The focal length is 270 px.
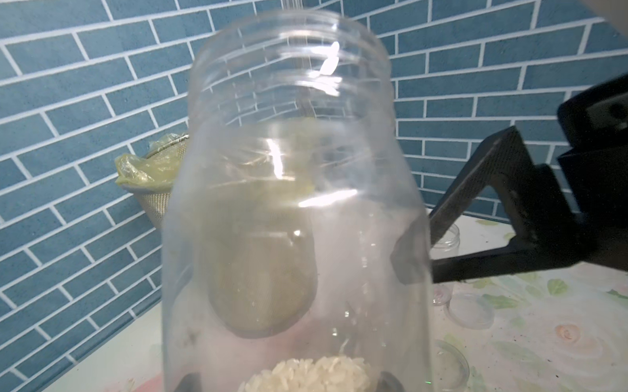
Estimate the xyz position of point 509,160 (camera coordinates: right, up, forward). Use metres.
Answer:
(0.083, 0.013, 0.127)

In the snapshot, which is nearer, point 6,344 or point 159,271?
point 6,344

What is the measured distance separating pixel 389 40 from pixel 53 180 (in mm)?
686

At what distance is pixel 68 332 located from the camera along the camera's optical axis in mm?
434

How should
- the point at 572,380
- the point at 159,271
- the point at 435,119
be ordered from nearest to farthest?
the point at 572,380
the point at 159,271
the point at 435,119

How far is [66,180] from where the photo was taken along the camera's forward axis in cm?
41.4

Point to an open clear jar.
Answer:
[296, 218]

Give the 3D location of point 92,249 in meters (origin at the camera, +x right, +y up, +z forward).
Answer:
(-0.419, -0.094, 0.454)

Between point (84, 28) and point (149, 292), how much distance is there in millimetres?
470

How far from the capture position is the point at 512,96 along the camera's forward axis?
54.2 cm

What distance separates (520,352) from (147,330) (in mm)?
593

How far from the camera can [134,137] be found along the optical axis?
489mm

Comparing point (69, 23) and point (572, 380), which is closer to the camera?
point (572, 380)

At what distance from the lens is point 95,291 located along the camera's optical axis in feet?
1.525

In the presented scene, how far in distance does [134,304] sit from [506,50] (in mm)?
845

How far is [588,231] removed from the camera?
123 millimetres

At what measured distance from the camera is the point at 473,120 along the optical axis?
59.2 centimetres

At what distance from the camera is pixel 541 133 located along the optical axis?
539mm
